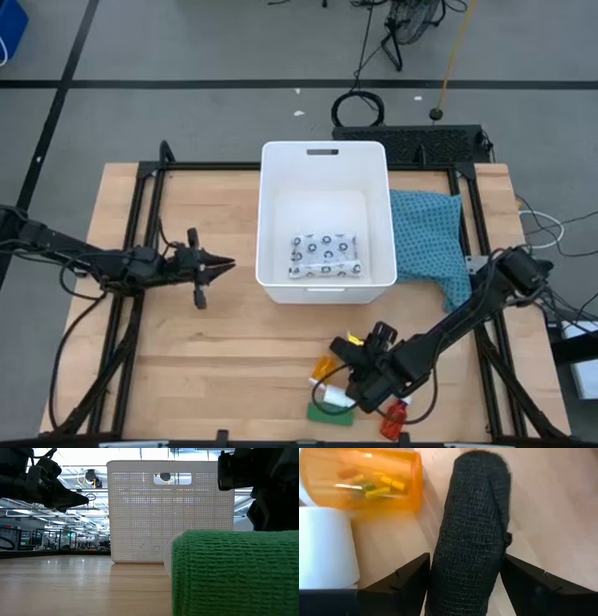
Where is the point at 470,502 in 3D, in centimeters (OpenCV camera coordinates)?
(1.1, -1.6, 8.1)

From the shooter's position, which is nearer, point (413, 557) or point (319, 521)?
point (319, 521)

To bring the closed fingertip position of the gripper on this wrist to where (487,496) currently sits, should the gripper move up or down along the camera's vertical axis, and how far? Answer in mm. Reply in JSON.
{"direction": "up", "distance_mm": 38}

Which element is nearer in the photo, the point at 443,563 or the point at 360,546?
the point at 443,563

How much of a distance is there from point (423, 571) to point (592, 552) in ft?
0.43

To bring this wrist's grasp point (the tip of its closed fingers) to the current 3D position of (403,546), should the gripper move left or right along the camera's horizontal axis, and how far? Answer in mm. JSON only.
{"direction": "left", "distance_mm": 47}

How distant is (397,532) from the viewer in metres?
0.12

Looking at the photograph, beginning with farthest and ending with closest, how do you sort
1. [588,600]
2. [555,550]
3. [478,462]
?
1. [555,550]
2. [478,462]
3. [588,600]

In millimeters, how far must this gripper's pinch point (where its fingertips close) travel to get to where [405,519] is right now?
54

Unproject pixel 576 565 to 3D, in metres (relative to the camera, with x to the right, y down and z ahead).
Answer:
(0.099, 0.026, 0.116)

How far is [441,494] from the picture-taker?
11.8 centimetres

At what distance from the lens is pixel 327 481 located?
8.9 cm

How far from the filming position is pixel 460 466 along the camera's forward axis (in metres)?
0.09

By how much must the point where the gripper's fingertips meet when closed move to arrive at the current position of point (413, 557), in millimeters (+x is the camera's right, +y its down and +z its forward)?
(-38, 1, 8)

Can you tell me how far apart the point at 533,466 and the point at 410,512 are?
10.4cm

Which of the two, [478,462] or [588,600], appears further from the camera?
[478,462]

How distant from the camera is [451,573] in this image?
82 mm

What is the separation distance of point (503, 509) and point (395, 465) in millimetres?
73

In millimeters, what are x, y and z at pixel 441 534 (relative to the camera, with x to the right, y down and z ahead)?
(-5, 1, 87)

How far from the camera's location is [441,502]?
0.12 metres

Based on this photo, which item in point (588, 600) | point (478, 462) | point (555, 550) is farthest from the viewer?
point (555, 550)

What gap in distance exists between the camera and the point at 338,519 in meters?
0.10

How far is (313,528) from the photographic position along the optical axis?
86 millimetres

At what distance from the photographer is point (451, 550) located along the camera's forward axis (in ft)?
0.27

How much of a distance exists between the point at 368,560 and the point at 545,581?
0.12 metres

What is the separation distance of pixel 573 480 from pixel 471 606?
0.407ft

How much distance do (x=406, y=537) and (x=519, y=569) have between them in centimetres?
8.2
